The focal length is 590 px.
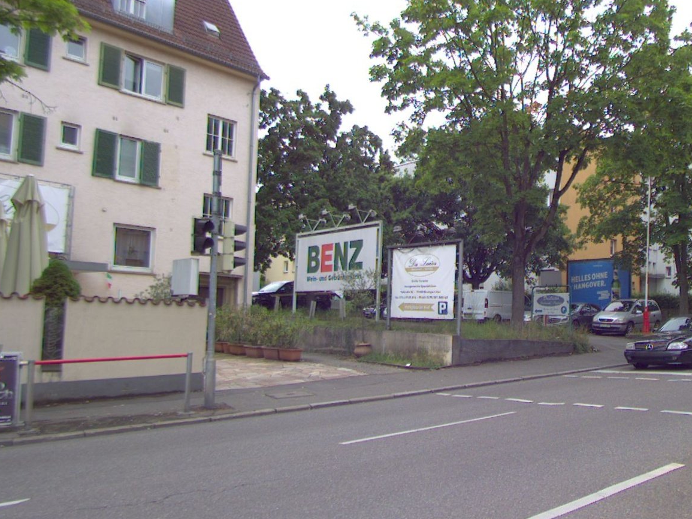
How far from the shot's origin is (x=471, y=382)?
12104mm

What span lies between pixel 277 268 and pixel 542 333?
5709 cm

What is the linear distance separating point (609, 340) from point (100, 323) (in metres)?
15.7

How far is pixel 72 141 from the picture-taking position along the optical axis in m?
20.8

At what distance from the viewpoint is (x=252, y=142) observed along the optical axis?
24490 mm

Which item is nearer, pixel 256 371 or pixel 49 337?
pixel 49 337

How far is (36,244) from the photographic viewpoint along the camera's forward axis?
1290cm

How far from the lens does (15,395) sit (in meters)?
8.66

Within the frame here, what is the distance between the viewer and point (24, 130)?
65.5 ft

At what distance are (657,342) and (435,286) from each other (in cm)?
574

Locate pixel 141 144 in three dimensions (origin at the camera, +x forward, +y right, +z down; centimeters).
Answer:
(2197, -697, -381)

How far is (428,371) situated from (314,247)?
9013mm

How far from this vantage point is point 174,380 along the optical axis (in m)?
11.5

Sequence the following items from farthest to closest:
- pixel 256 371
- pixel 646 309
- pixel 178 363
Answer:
pixel 646 309 → pixel 256 371 → pixel 178 363

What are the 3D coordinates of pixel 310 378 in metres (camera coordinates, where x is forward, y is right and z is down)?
(12.61, -0.71, 2.41)

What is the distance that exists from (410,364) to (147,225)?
12.0m

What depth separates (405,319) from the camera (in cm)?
1710

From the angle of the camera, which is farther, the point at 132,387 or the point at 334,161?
the point at 334,161

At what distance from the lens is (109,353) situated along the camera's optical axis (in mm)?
11088

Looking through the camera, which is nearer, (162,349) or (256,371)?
(162,349)

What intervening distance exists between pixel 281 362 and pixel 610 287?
68.6 feet

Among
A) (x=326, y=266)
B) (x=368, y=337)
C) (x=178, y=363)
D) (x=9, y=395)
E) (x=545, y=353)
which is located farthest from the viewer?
(x=326, y=266)

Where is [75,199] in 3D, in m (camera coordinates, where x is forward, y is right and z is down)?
(20.69, -8.57, -1.81)
